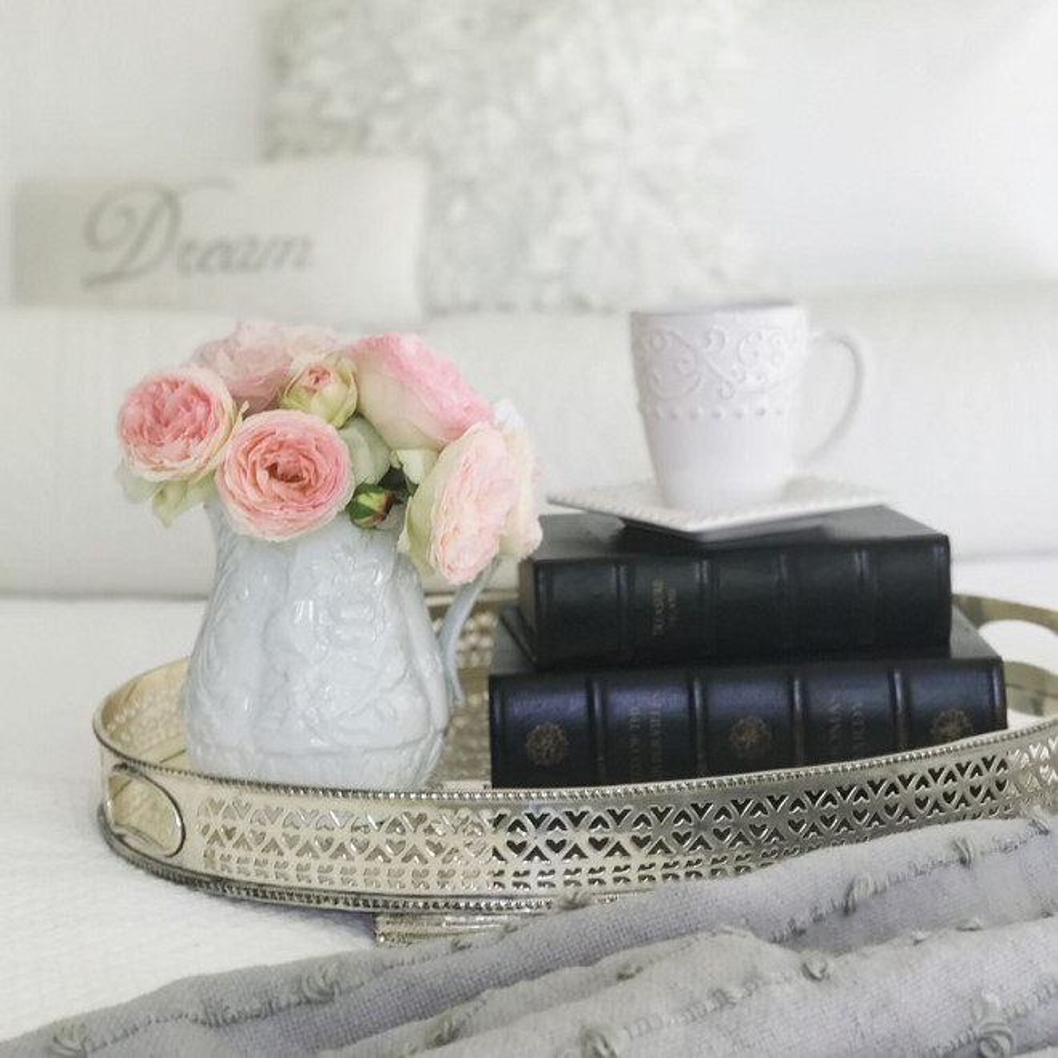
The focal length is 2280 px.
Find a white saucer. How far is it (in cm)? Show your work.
Location: (723, 523)
Edges: (550, 500), (884, 500)
Size in the image = 884 - 550 = 334 px
Physical size: about 16.3 cm
Depth = focal length * physical size / size in the image = 2280 * 16.3 / 334 = 111.3 cm
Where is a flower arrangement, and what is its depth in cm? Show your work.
Location: (334, 446)
Edges: (122, 404), (533, 481)
Size in the image = sqrt((533 - 122)^2 + (481 - 404)^2) = 418 px
Physical size: about 18.2 cm
Depth = focal length * physical size / size in the image = 2280 * 18.2 / 418 = 99.3 cm
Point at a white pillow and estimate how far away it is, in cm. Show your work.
Location: (233, 241)
Edges: (15, 244), (419, 241)
Size in the image = sqrt((419 - 15)^2 + (244 - 241)^2) = 404 px
Physical size: about 31.8 cm
Depth = focal length * physical size / size in the image = 2280 * 31.8 / 404 = 179.5 cm
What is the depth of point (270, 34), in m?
2.014
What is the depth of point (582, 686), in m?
1.022
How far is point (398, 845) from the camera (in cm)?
96.1
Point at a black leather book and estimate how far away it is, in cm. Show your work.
Location: (730, 714)
Edges: (489, 728), (1004, 694)
Size in the image = sqrt((1004 - 489)^2 + (728 - 694)^2) = 516 px
Physical size: about 23.2 cm
Depth = focal length * physical size / size in the image = 2280 * 23.2 / 516 = 102.5 cm
